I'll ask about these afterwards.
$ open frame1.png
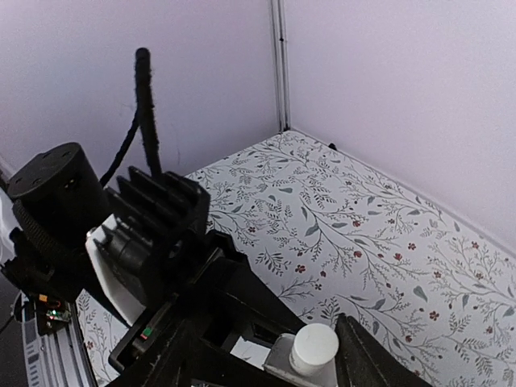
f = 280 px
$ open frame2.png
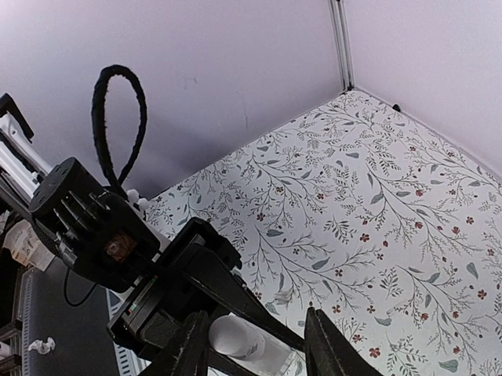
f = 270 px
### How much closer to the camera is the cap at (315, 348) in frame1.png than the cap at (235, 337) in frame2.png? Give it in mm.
28 mm

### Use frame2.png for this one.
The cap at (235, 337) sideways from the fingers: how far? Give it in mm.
9 mm to the left

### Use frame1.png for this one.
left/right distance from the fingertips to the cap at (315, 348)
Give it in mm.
17 mm to the right

